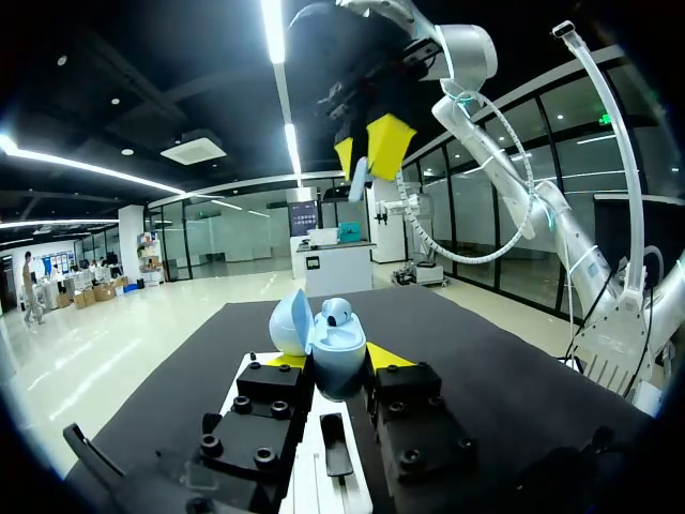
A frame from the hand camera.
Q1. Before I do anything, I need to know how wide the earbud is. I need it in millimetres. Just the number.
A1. 15

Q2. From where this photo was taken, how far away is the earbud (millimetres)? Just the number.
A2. 112

